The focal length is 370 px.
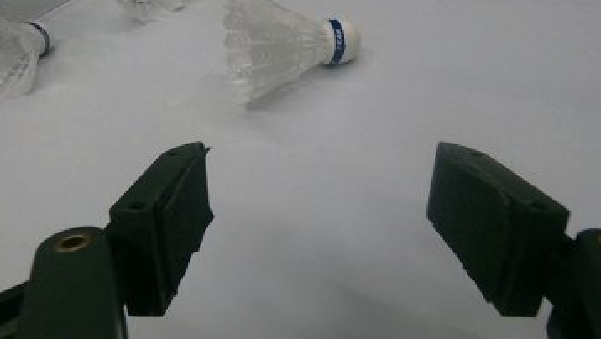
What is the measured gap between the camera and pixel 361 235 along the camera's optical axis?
144 mm

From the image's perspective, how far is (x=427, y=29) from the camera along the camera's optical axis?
0.243 m

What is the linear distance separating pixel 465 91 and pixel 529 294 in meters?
0.146

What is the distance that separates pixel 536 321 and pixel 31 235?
0.203m

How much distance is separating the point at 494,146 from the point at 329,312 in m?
0.107

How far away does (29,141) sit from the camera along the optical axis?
0.698 feet

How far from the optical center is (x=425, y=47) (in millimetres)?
229

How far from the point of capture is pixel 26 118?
230mm

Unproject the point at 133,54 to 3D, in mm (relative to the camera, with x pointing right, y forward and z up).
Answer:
(-127, 271, 88)

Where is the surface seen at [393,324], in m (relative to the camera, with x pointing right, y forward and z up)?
(0.030, 0.121, -0.050)

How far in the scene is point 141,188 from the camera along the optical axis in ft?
0.243

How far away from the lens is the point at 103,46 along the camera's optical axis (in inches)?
11.32

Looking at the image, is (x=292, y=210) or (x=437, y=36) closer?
(x=292, y=210)

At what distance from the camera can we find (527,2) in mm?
253

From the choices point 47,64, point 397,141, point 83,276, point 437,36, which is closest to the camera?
point 83,276

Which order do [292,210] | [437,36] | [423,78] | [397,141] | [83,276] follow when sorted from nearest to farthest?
[83,276]
[292,210]
[397,141]
[423,78]
[437,36]

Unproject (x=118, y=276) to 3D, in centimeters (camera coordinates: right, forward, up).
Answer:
(-3.1, 6.2, -1.8)

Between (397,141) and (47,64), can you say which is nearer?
(397,141)

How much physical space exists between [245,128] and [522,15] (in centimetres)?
19.9

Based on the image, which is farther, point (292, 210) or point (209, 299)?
point (292, 210)

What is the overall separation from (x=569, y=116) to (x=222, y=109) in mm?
177

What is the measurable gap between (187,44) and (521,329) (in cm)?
26.2

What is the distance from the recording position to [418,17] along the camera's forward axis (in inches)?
10.08
